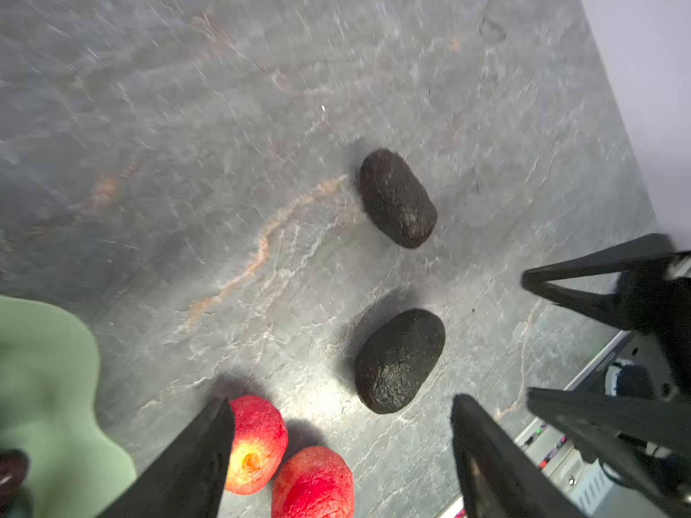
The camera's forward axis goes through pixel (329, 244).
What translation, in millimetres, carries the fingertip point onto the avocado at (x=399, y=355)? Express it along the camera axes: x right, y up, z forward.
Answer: 49, -28, 136
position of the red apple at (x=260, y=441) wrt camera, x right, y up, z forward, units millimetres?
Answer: -46, -114, 187
